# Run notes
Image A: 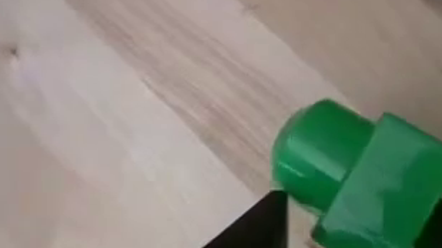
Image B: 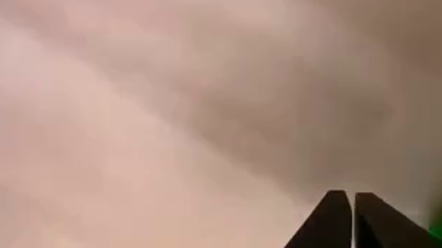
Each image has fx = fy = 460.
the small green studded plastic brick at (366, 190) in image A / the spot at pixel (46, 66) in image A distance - 0.15 meters
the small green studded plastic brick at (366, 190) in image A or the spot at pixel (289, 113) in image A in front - The small green studded plastic brick at (366, 190) in image A
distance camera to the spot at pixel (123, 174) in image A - 0.18 meters
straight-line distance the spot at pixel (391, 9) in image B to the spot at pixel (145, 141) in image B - 0.08 meters
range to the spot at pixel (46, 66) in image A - 0.19 meters
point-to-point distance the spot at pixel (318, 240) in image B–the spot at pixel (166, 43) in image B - 0.07 meters
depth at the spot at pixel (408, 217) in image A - 0.08 meters
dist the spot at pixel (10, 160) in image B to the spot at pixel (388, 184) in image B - 0.11 meters
